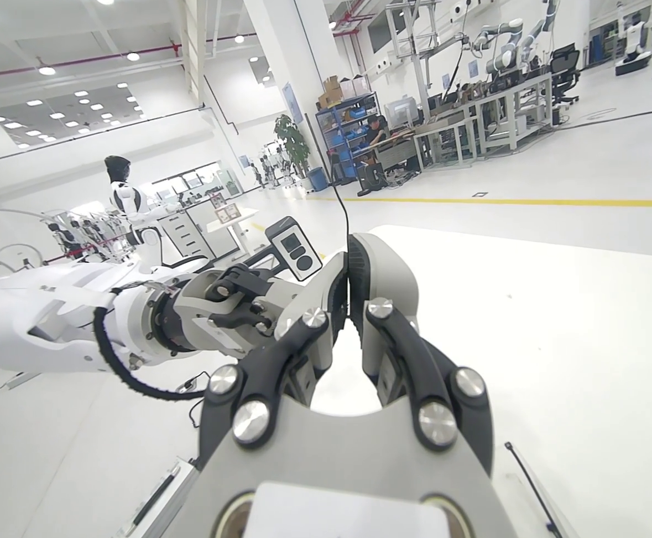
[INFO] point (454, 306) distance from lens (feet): 1.4
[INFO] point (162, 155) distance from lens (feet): 20.4
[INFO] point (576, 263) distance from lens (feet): 1.2
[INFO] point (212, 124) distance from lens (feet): 21.0
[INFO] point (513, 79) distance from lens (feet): 9.2
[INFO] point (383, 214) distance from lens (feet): 9.7
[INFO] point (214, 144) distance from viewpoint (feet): 21.2
